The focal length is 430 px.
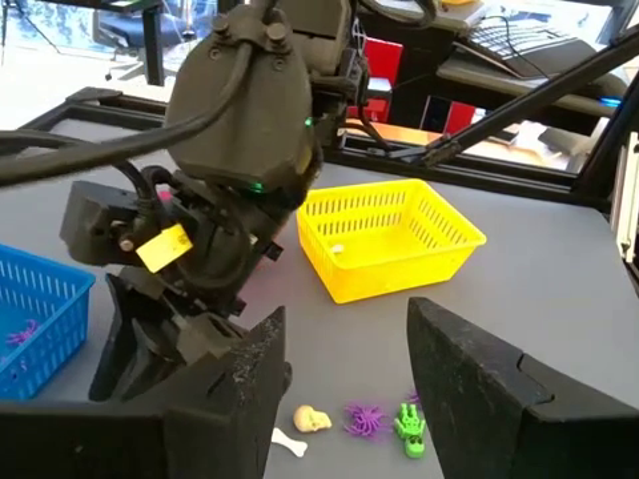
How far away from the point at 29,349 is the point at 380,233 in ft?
1.098

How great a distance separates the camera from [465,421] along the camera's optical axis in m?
0.076

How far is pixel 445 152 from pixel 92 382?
481 millimetres

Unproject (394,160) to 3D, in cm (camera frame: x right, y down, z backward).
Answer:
(9.9, -10.6, -58.4)

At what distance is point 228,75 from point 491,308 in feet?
1.074

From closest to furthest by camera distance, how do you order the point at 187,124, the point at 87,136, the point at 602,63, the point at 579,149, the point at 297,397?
the point at 187,124, the point at 297,397, the point at 602,63, the point at 87,136, the point at 579,149

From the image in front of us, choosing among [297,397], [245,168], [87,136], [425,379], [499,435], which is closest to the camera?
[499,435]

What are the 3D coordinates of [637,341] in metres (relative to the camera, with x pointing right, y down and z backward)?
(0.285, 0.092, -0.400)

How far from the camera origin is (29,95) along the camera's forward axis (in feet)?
8.264

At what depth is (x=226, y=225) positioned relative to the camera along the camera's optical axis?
225 mm

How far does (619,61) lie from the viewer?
482 millimetres

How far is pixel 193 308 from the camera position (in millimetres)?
230

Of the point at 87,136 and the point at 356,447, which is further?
the point at 87,136

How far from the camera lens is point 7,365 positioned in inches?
9.22

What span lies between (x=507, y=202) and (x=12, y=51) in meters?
3.719

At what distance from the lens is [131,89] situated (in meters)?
0.674

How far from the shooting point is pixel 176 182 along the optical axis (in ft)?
0.715

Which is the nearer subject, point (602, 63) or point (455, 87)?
point (602, 63)

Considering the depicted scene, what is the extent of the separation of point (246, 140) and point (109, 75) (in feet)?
9.990

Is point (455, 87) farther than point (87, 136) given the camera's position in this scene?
Yes

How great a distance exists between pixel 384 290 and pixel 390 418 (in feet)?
0.394

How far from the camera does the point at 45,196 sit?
17.54 inches

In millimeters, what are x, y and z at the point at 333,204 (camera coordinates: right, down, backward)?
(13, -35, -434)
